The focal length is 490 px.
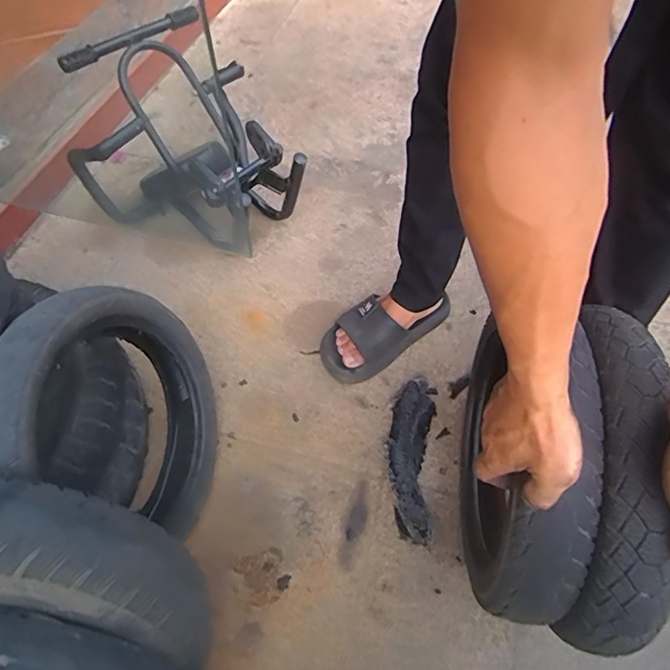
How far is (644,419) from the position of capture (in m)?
0.402

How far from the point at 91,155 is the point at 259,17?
94.6 cm

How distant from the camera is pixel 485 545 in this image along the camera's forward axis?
0.588 m

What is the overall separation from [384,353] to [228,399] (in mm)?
267

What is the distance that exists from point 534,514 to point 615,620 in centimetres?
11.7

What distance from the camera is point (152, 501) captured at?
67.0cm

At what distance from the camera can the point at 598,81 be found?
241mm

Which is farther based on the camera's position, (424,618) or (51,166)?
(51,166)

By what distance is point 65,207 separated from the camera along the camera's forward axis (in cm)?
102.2

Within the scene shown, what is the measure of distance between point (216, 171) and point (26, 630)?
0.746 m

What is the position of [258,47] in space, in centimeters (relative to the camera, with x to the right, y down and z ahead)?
(-21.9, -82.3, 137.3)

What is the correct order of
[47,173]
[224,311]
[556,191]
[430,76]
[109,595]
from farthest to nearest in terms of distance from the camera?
[47,173] > [224,311] > [430,76] > [109,595] > [556,191]

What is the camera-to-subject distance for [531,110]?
9.41 inches

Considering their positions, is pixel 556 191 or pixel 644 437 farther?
pixel 644 437

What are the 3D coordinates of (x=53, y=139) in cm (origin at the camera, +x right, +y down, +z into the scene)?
(-59.3, -41.2, 102.3)

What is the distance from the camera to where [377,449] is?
0.757m

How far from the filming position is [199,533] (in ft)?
2.284

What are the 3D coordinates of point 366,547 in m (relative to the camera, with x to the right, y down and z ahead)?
(0.044, 0.293, 0.692)

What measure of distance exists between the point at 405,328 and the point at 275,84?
0.831 metres

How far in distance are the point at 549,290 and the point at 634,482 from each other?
0.201 metres

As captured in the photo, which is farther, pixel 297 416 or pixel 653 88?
pixel 297 416

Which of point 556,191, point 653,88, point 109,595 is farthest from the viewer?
point 653,88

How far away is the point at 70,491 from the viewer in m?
0.422
